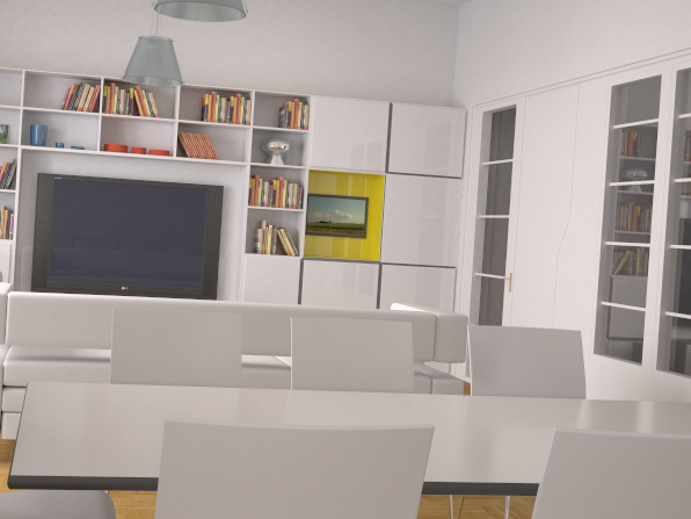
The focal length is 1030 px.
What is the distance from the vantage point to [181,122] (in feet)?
29.5

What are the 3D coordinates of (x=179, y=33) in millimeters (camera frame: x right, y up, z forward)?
(-1520, 2069, 9285)

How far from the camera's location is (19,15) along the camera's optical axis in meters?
8.90

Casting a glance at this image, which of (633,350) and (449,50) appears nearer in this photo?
(633,350)

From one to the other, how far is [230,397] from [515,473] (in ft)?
3.46

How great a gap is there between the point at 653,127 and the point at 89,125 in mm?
4815

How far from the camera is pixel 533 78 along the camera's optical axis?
836 cm

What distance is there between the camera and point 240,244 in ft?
30.3

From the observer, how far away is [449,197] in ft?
31.7

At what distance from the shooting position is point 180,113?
9.23 m

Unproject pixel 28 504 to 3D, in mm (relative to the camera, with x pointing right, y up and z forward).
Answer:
(-853, -660, 2718)

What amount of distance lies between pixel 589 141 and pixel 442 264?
8.24 ft

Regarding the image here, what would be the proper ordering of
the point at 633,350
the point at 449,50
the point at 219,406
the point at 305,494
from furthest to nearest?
the point at 449,50 > the point at 633,350 > the point at 219,406 > the point at 305,494

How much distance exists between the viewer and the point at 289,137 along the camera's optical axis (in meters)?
9.52

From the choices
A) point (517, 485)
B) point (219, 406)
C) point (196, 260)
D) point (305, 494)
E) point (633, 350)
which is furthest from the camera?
point (196, 260)

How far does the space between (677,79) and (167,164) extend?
456 centimetres

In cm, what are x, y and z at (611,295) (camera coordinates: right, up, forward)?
(180, -24, 715)

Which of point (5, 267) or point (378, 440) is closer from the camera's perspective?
point (378, 440)

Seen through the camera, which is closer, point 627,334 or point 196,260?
point 627,334

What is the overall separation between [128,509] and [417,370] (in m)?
2.06

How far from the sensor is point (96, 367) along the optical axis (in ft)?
16.8

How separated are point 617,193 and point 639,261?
56cm

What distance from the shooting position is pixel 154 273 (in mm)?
9152
